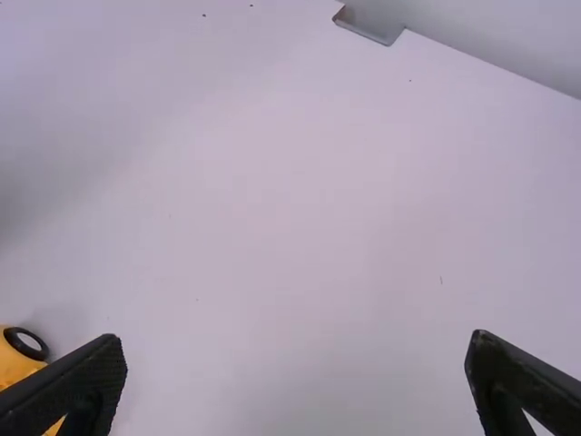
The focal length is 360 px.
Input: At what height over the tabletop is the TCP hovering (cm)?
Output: 13.2 centimeters
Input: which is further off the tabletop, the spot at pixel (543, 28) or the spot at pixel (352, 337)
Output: the spot at pixel (543, 28)
